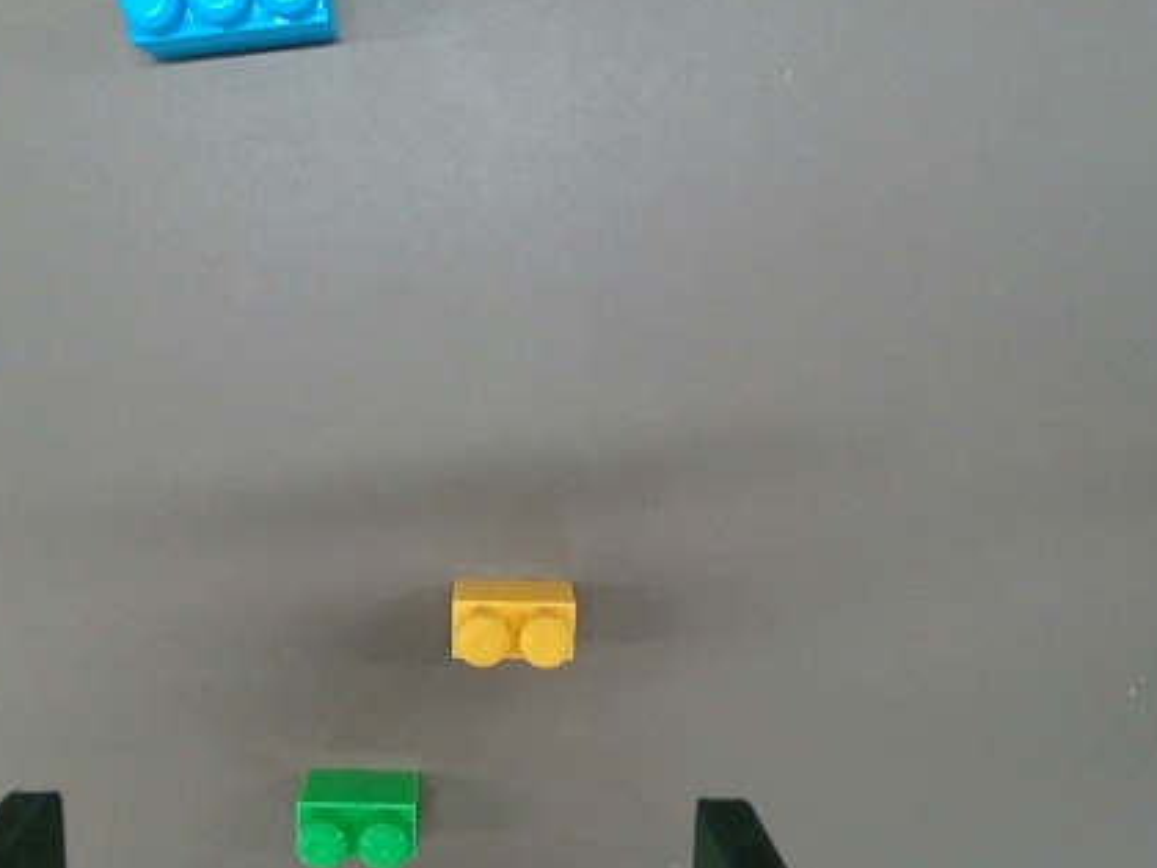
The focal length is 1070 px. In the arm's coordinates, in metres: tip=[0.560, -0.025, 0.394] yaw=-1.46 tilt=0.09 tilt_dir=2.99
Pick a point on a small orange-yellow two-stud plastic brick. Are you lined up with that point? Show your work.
Small orange-yellow two-stud plastic brick: at (502, 618)
Going straight down, the gripper lands at: (450, 400)
Error right in the image ≈ 0.025 m
Error up in the image ≈ -0.106 m
Image right, in the arm's axes = (cos(yaw), sin(yaw)) = (cos(-1.46), sin(-1.46)) = (0.111, -0.994)
Image up, in the arm's axes = (-sin(yaw), cos(yaw)) = (0.994, 0.111)
Move = error right × image right + error up × image up = 0.025 × (0.111, -0.994) + (-0.106) × (0.994, 0.111) = (-0.103, -0.037) m
Goal = tip + move = (0.560, -0.025) + (-0.103, -0.037) = (0.457, -0.062) m
Length of the move = √((-0.103)² + (-0.037)²) = 0.109 m
Lined up (within 0.02 m)? 0.109 ≥ 0.02, so no
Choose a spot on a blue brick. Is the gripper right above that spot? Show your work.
Blue brick: at (219, 6)
Going straight down, the gripper lands at: (450, 400)
Error right in the image ≈ -0.102 m
Error up in the image ≈ 0.192 m
Image right, in the arm's axes = (cos(yaw), sin(yaw)) = (cos(-1.46), sin(-1.46)) = (0.111, -0.994)
Image up, in the arm's axes = (-sin(yaw), cos(yaw)) = (0.994, 0.111)
Move = error right × image right + error up × image up = -0.102 × (0.111, -0.994) + 0.192 × (0.994, 0.111) = (0.180, 0.123) m
Goal = tip + move = (0.560, -0.025) + (0.180, 0.123) = (0.740, 0.098) m
Length of the move = √(0.180² + 0.123²) = 0.218 m
Lined up (within 0.02 m)? 0.218 ≥ 0.02, so no
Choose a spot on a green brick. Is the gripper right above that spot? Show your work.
Green brick: at (353, 811)
Going straight down, the gripper lands at: (450, 400)
Error right in the image ≈ -0.055 m
Error up in the image ≈ -0.212 m
Image right, in the arm's axes = (cos(yaw), sin(yaw)) = (cos(-1.46), sin(-1.46)) = (0.111, -0.994)
Image up, in the arm's axes = (-sin(yaw), cos(yaw)) = (0.994, 0.111)
Move = error right × image right + error up × image up = -0.055 × (0.111, -0.994) + (-0.212) × (0.994, 0.111) = (-0.217, 0.031) m
Goal = tip + move = (0.560, -0.025) + (-0.217, 0.031) = (0.343, 0.006) m
Length of the move = √((-0.217)² + 0.031²) = 0.219 m
Lined up (within 0.02 m)? 0.219 ≥ 0.02, so no
